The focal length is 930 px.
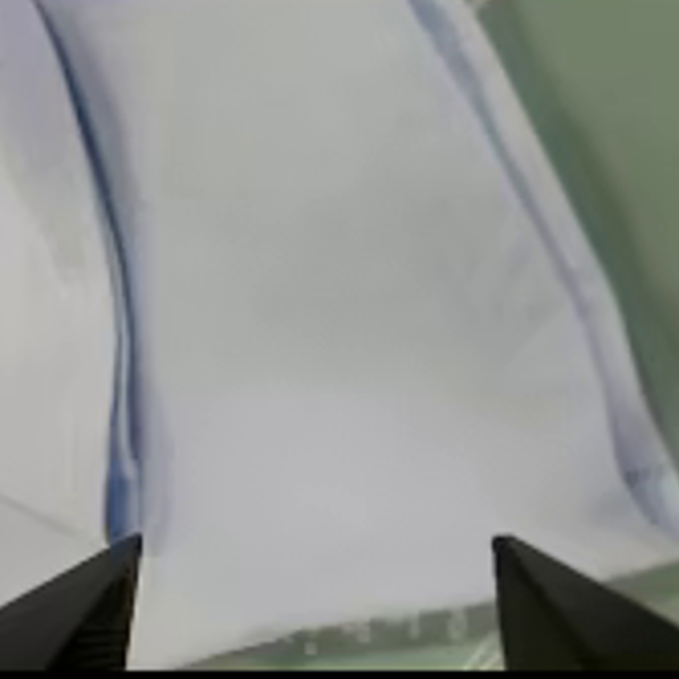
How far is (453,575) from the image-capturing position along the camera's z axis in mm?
234

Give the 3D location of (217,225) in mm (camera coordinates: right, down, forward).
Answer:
(-32, -30, 244)

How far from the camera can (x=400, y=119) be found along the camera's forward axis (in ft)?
0.681

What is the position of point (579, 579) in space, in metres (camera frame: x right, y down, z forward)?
(0.043, 0.043, 0.168)

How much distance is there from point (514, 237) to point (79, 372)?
0.152 metres

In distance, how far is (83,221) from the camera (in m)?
0.270

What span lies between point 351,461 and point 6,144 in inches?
5.58

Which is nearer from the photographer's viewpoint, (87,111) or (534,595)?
(534,595)

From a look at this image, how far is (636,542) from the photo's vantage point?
0.672 ft

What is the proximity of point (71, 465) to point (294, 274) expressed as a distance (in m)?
0.120

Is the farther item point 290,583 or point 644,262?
point 290,583

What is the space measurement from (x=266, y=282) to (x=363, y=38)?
0.066m

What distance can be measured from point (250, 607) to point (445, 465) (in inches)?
3.53

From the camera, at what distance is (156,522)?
290 millimetres

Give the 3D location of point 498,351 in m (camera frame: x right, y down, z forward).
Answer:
(0.035, 0.003, 0.210)

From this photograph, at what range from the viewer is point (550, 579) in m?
0.169

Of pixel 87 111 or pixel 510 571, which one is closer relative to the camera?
pixel 510 571

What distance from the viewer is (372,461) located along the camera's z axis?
23.8 centimetres

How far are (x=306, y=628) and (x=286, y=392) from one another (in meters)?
0.073

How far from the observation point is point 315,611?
0.263m

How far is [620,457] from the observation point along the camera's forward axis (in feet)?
0.660
